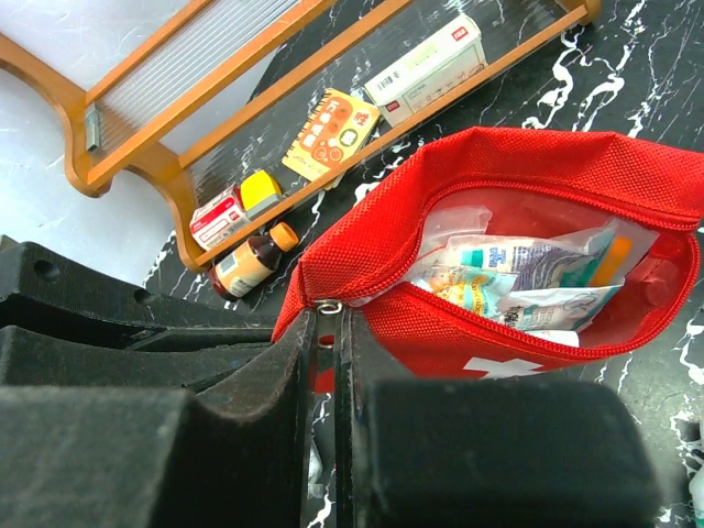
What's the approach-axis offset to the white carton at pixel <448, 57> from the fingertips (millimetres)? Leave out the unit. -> 316
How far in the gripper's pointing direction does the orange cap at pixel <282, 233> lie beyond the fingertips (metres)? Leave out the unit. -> 0.233
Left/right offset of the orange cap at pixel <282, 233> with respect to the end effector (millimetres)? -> left by 61
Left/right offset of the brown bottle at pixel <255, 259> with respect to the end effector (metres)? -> left by 0.088
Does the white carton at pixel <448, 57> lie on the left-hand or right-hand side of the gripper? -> right
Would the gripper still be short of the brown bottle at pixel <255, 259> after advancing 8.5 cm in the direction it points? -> yes
